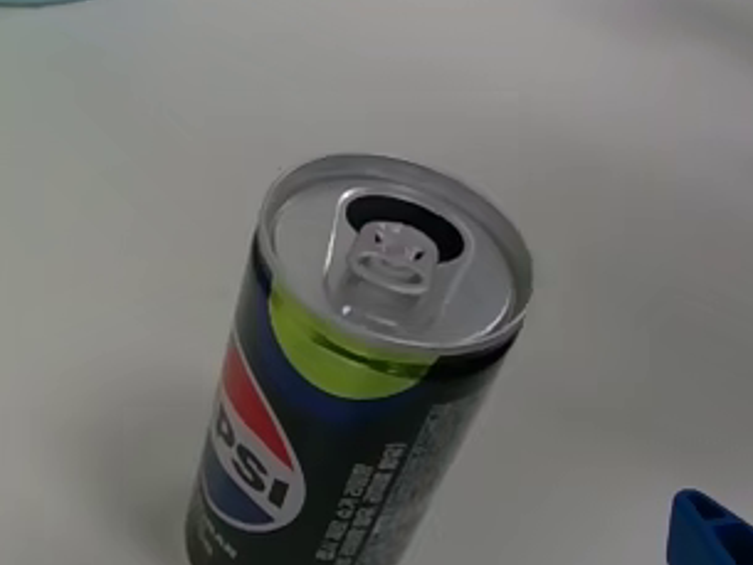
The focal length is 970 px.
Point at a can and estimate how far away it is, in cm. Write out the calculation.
Position in the image: (356, 398)
Edge pixels: (222, 366), (465, 432)
Apparent size = sqrt((465 - 222)^2 + (432 - 366)^2) = 252 px
Physical size ≈ 4.8 cm
Depth = focal length * physical size / apparent size = 970 * 4.8 / 252 = 18.5 cm
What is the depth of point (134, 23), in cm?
41.2
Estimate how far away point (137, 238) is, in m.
0.314
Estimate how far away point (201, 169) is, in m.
0.348
